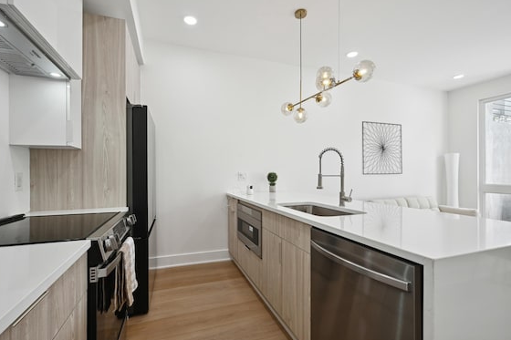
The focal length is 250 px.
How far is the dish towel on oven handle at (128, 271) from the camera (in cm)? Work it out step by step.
Opposite edges: (126, 239), (133, 303)
Actual size ≈ 36.4 cm
Size in the image = √((133 - 126)² + (303 - 239)²) = 64 px
Distance from the camera = focal length × actual size / size in the image = 250 × 36.4 / 64 = 142.2 cm
